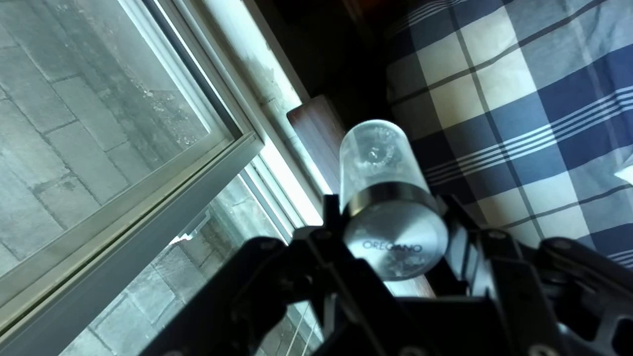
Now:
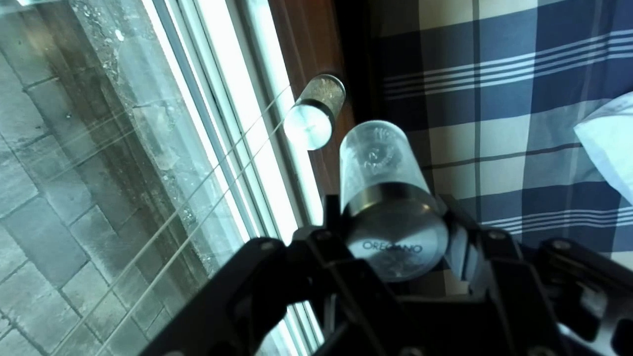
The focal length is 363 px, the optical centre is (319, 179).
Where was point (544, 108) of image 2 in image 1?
[579, 163]
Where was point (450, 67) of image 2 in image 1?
[478, 151]
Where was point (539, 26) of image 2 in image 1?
[544, 103]
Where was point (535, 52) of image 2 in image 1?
[550, 123]
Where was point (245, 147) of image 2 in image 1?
hidden
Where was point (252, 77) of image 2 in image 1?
[318, 210]
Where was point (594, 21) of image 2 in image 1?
[595, 87]
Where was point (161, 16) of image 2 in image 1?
[250, 189]
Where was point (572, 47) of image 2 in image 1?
[583, 111]
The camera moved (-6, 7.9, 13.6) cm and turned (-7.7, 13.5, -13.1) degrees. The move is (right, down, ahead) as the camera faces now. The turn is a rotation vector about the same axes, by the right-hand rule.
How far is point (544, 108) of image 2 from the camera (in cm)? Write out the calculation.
In image 1: (579, 163)
Lens distortion: small
Corrected for the turn = (579, 163) rotated by (7.7, -13.5, 13.1) degrees = (470, 162)
Shift in x = 470 - 544 = -74 px
Pixels from centre = 470 - 319 = 151 px
Depth = (focal length × move right - pixels from centre × move ahead) / shift = (363 × (-6) - 151 × 13.6) / (-74) = (-2178 - 2053.6) / (-74) = -4231.6 / (-74) = 57.2 cm
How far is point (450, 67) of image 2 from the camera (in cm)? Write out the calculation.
In image 1: (478, 151)
Lens distortion: small
Corrected for the turn = (478, 151) rotated by (7.7, -13.5, 13.1) degrees = (393, 131)
Shift in y = 131 - 67 = 64 px
Pixels from centre = 131 - 179 = -48 px
Depth = (focal length × move down - pixels from centre × move ahead) / shift = (363 × 7.9 - (-48) × 13.6) / 64 = (2867.7 - (-652.8)) / 64 = 3520.5 / 64 = 55.0 cm
